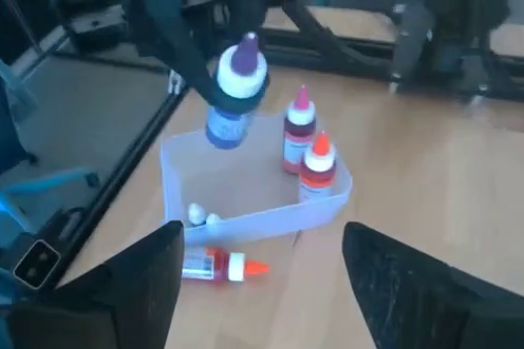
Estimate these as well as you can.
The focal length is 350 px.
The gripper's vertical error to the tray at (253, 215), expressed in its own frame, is 81 millimetres down.
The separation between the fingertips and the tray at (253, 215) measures 216 millimetres.
